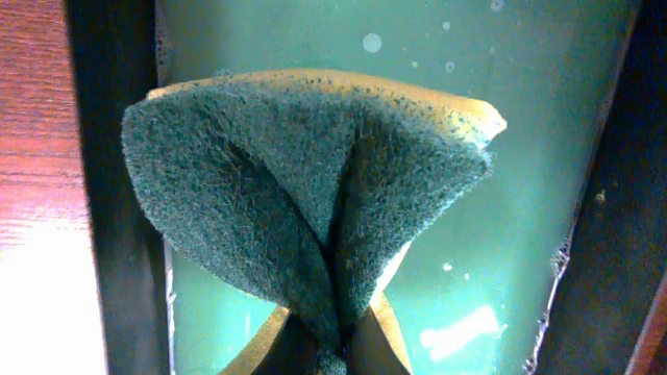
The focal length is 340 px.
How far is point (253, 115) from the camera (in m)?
0.064
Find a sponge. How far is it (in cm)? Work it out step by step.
Position in the image: (299, 166)
Endpoints: (202, 81), (409, 240)
Apparent span = √((409 − 202)² + (240 − 81)²) = 261 px
Physical span ≈ 5.1 cm
Depth = focal length × physical span ÷ apparent span = 340 × 5.1 ÷ 261 = 6.6 cm
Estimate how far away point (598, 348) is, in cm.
13.6
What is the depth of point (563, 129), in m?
0.137
